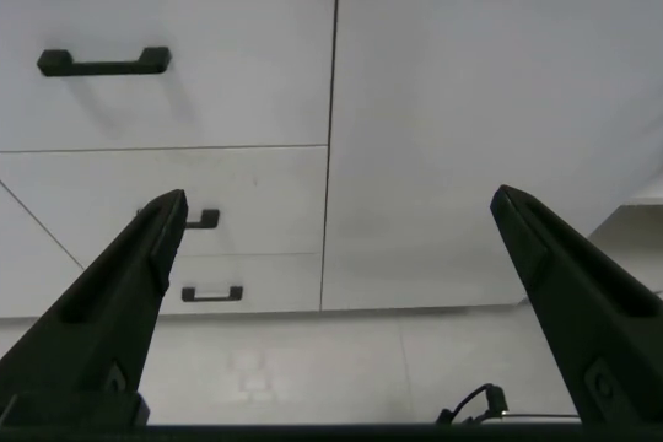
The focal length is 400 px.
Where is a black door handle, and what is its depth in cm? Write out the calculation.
Pixel: (58, 65)
Opposite edges: (37, 63), (169, 60)
Size in pixels = √((169 - 37)² + (63 - 60)²) = 132 px
Physical size ≈ 10.5 cm
Depth = focal length · physical size / size in pixels = 400 · 10.5 / 132 = 31.8 cm
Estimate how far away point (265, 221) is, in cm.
51.2
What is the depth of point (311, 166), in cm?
43.4
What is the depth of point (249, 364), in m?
0.784
